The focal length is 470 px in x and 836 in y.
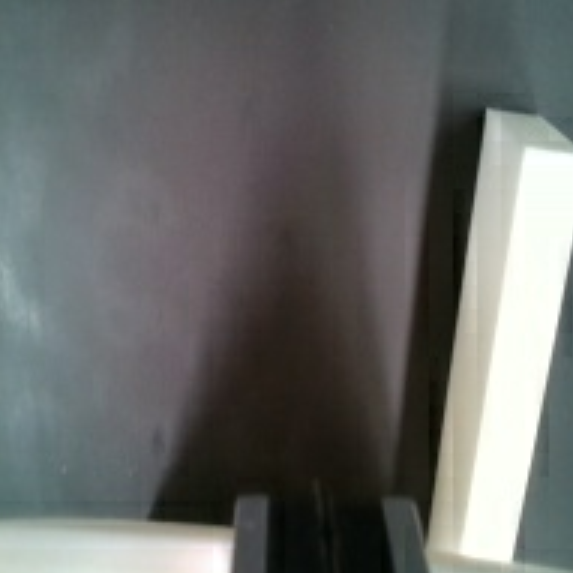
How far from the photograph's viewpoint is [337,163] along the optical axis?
0.576 feet

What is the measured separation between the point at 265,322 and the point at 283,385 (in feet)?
0.059

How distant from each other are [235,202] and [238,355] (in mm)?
37

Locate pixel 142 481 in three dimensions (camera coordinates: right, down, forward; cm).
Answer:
(-6.3, 4.8, 20.9)

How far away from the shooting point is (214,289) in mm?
188

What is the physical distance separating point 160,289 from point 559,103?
0.154 meters

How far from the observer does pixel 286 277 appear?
0.186 m

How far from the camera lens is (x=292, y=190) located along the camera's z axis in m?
0.178

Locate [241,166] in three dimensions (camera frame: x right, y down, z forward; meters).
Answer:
(-0.017, -0.025, 0.176)

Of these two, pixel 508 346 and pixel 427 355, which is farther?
pixel 427 355

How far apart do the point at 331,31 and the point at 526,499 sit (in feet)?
0.477

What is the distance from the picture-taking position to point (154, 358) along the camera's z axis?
19.5cm

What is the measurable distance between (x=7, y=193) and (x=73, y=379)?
4.8cm

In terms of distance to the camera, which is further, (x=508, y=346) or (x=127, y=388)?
(x=127, y=388)

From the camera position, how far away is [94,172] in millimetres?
176

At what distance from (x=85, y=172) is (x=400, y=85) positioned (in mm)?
117

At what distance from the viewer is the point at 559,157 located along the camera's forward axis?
145 millimetres

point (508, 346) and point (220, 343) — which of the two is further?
point (220, 343)

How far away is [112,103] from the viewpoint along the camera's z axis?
17.1 cm

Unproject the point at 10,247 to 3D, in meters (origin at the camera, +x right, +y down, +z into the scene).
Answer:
(-0.106, -0.008, 0.183)

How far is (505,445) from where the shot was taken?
169 millimetres
